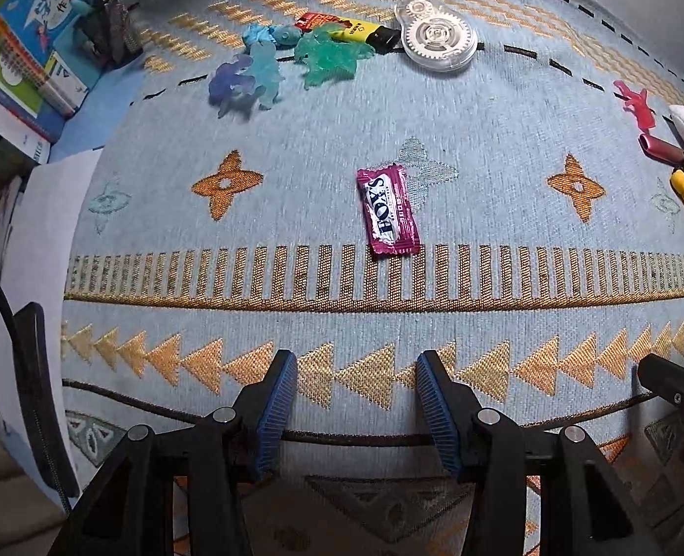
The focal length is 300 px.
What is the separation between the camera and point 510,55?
0.138 metres

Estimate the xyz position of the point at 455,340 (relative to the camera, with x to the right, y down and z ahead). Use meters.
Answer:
(0.050, 0.028, 0.125)

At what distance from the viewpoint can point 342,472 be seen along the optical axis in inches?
4.69

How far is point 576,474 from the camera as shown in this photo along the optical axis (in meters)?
0.044

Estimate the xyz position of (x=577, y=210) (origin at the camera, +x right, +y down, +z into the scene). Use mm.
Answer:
(129, -38, 127)

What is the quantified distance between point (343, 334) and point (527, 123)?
0.536ft

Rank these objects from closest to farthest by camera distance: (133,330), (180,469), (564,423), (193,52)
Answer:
(180,469)
(564,423)
(133,330)
(193,52)

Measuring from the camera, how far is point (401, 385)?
124mm

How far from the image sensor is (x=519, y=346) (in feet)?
0.394

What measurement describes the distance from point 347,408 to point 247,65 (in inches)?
7.46

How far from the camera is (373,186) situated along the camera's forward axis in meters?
0.133

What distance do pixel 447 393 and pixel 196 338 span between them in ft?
0.394

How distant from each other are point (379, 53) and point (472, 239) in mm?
142

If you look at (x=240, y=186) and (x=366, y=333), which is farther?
(x=240, y=186)

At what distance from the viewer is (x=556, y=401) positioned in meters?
0.112

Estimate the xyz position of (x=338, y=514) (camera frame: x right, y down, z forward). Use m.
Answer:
(-0.003, 0.114, 0.114)

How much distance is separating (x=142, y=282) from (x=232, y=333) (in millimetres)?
70

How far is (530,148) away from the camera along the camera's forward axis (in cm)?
13.8

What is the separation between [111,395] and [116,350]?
0.031 metres

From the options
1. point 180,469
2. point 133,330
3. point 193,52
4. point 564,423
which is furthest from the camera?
point 193,52

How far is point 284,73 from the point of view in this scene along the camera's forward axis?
16.9 centimetres

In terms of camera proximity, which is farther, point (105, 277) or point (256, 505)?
point (105, 277)

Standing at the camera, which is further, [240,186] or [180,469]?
[240,186]
